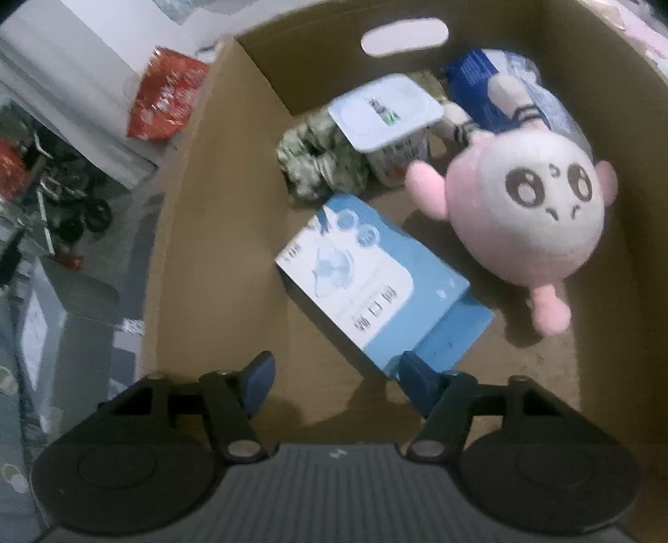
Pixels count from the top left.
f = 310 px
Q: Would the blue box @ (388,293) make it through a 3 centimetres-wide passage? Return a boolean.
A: false
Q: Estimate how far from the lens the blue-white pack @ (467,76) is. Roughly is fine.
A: about 18 centimetres
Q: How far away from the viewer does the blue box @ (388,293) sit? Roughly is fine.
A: about 17 centimetres
